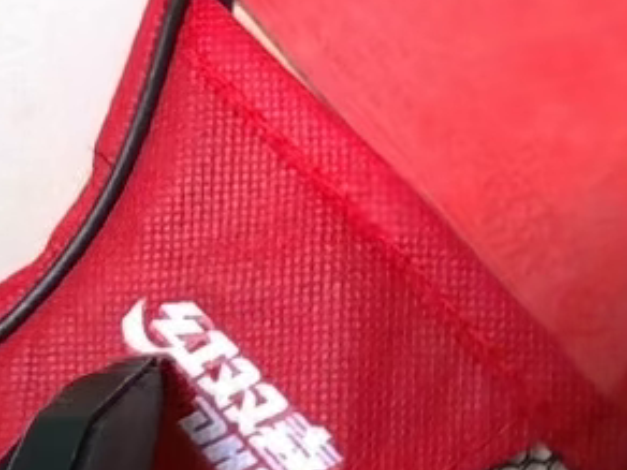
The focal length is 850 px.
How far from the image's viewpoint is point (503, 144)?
125 mm

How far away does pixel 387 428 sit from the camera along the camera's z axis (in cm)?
11.4

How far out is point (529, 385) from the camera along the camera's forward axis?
0.377 ft

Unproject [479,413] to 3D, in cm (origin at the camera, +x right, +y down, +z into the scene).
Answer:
(2.3, 2.5, 11.4)

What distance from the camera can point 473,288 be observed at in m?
0.118

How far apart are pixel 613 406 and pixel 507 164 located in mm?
38

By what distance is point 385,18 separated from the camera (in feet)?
0.430

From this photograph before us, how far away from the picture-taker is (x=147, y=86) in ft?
0.423

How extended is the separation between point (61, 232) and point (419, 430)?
2.39 inches

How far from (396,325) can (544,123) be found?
0.037 meters

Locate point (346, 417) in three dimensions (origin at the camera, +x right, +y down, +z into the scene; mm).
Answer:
(5, 25, 114)

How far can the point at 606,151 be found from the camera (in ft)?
0.406

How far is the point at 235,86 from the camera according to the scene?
0.417 ft

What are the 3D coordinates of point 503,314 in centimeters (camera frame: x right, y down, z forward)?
(2.7, 1.1, 11.8)

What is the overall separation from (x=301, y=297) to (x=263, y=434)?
0.065 ft

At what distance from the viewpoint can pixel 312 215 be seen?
120 mm
